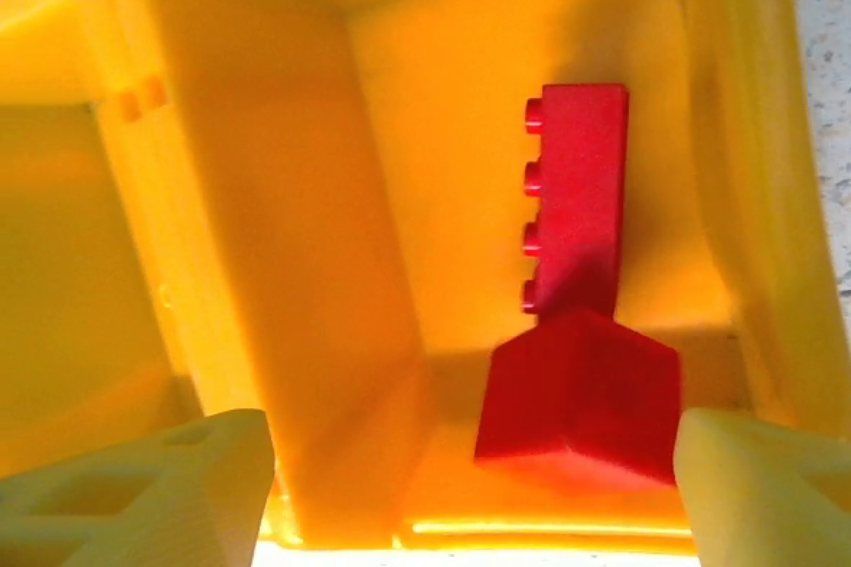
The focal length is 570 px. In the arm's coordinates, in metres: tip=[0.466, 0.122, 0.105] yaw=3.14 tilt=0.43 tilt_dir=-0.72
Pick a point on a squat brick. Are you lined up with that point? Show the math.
Squat brick: pixel (577, 401)
Spot straight below the gripper: (527, 347)
Gap right in the image ≈ 0.013 m
Gap up in the image ≈ -0.005 m
Image right, in the arm's axes = (cos(yaw), sin(yaw)) = (cos(3.14), sin(3.14)) = (-1.000, 0.002)
Image up, in the arm's axes = (-sin(yaw), cos(yaw)) = (-0.002, -1.000)
Move = gap right × image right + gap up × image up = 0.013 × (-1.000, 0.002) + (-0.005) × (-0.002, -1.000) = (-0.013, 0.005) m
New position = tip + move = (0.466, 0.122) + (-0.013, 0.005) = (0.453, 0.127) m
Length of the move = √((-0.013)² + 0.005²) = 0.014 m
Lined up (within 0.02 m)? 0.014 < 0.02, so yes
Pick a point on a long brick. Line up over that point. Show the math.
Long brick: pixel (580, 199)
Spot straight below the gripper: (527, 347)
Gap right in the image ≈ 0.009 m
Gap up in the image ≈ 0.032 m
Image right, in the arm's axes = (cos(yaw), sin(yaw)) = (cos(3.14), sin(3.14)) = (-1.000, 0.002)
Image up, in the arm's axes = (-sin(yaw), cos(yaw)) = (-0.002, -1.000)
Move = gap right × image right + gap up × image up = 0.009 × (-1.000, 0.002) + 0.032 × (-0.002, -1.000) = (-0.009, -0.032) m
New position = tip + move = (0.466, 0.122) + (-0.009, -0.032) = (0.457, 0.090) m
Length of the move = √((-0.009)² + (-0.032)²) = 0.033 m
Already lined up (within 0.02 m)? 0.033 ≥ 0.02, so no
